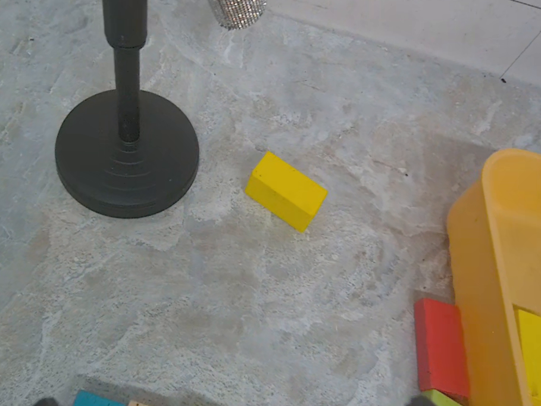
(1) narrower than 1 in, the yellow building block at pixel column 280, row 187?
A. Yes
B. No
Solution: B.
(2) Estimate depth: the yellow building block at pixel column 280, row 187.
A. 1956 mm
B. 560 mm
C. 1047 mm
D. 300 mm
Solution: D.
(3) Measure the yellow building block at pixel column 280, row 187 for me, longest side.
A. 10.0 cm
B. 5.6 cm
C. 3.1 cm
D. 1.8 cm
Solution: B.
